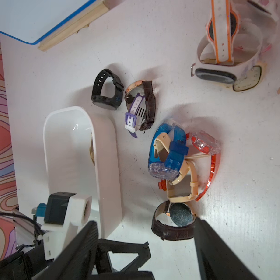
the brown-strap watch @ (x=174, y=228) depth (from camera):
21 centimetres
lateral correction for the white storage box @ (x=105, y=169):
left
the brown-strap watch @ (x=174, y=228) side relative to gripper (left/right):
right
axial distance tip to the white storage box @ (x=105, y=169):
16 centimetres
